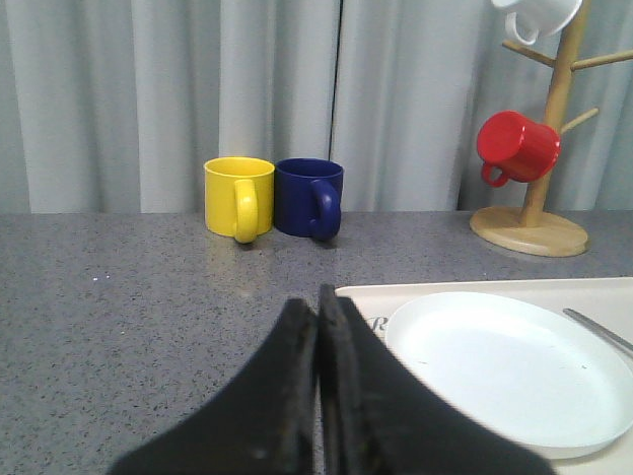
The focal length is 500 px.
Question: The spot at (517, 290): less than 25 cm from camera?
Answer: No.

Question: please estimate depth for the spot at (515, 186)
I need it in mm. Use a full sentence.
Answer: From the lens, the spot at (515, 186) is about 758 mm away.

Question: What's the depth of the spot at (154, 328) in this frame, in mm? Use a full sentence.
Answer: The range from the camera to the spot at (154, 328) is 434 mm.

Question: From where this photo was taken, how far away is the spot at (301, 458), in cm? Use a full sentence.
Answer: From the lens, the spot at (301, 458) is about 6.7 cm away.

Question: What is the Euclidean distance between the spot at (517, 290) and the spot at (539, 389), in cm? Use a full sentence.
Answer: The distance from the spot at (517, 290) to the spot at (539, 389) is 15.4 cm.

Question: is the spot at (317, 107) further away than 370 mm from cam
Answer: Yes.

